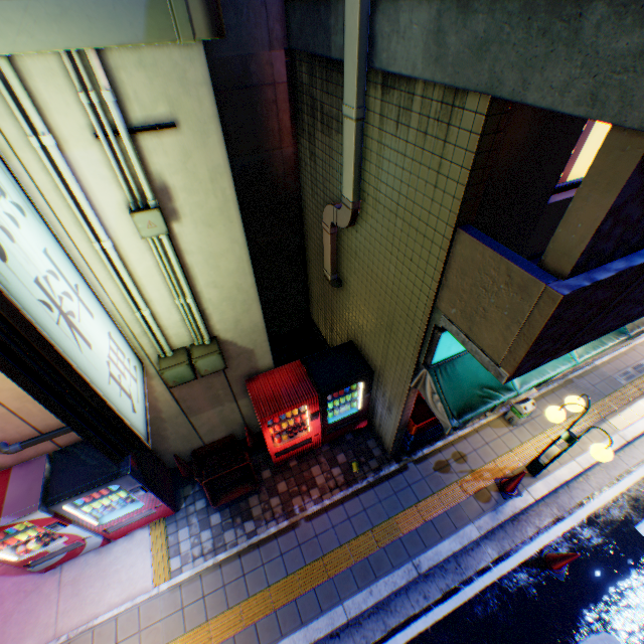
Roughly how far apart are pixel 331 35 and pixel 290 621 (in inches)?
334

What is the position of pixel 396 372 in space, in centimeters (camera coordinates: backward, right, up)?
(-540, 126, -85)

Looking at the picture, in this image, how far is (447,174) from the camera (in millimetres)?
3055

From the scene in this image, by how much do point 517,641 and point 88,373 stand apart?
727cm

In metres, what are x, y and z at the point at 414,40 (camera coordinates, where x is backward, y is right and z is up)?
(-2.87, 0.82, 2.51)

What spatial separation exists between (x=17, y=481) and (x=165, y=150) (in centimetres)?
535

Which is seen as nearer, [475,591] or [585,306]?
[585,306]

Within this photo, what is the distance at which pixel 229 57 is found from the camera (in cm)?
499

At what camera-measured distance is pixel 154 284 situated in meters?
4.12

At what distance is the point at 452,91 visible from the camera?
272 cm

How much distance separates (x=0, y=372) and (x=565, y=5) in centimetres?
631

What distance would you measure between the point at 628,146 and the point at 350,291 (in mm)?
4388

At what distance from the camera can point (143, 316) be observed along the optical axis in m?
4.35

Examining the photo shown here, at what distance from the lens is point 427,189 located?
11.0 ft

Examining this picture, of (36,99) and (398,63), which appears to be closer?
(36,99)

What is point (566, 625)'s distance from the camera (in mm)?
5207

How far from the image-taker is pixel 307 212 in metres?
6.94

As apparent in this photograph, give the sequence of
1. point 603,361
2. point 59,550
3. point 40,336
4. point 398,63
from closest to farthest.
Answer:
point 40,336 < point 398,63 < point 59,550 < point 603,361

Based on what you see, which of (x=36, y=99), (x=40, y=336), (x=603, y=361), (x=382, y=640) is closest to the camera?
(x=40, y=336)

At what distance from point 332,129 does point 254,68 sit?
1801 millimetres

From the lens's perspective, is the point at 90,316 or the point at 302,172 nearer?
the point at 90,316

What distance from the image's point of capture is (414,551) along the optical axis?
228 inches

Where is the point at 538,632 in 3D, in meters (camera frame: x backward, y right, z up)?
(-5.16, 3.48, -4.97)
